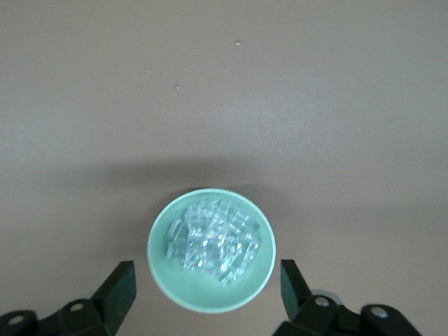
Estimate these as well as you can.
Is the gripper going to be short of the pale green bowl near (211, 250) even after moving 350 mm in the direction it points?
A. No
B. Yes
A.
